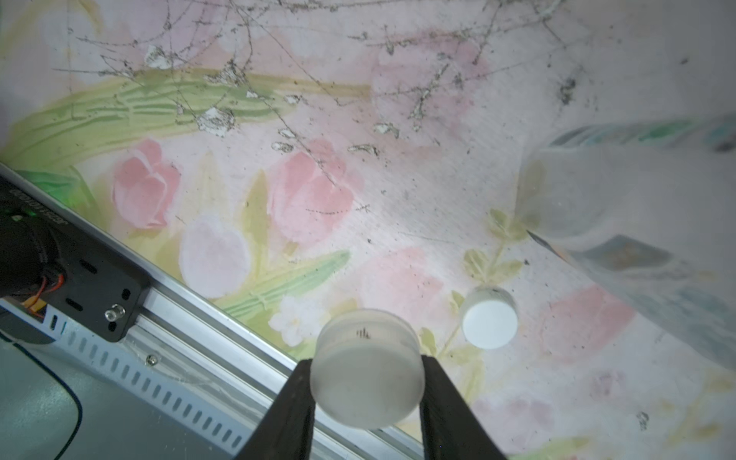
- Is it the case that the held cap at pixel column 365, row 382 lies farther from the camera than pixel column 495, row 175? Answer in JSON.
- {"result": false}
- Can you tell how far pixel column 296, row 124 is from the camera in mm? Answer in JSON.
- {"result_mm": 176}
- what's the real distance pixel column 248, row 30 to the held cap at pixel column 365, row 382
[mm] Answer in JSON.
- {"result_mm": 197}
